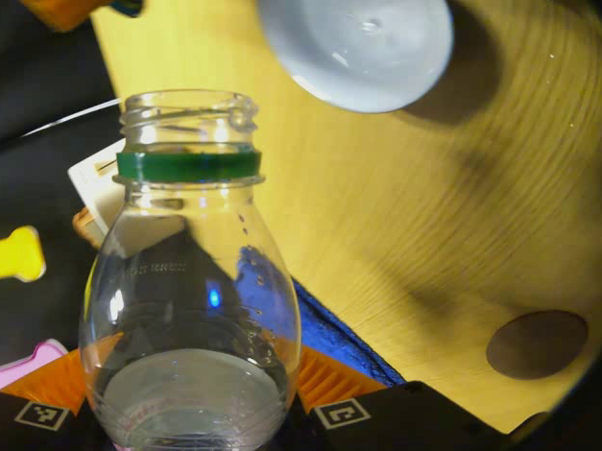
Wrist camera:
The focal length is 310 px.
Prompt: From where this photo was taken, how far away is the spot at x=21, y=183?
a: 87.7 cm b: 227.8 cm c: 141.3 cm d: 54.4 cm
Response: d

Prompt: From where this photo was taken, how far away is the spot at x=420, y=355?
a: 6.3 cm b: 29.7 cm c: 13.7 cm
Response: b

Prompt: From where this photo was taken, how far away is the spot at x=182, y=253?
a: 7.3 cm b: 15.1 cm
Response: a

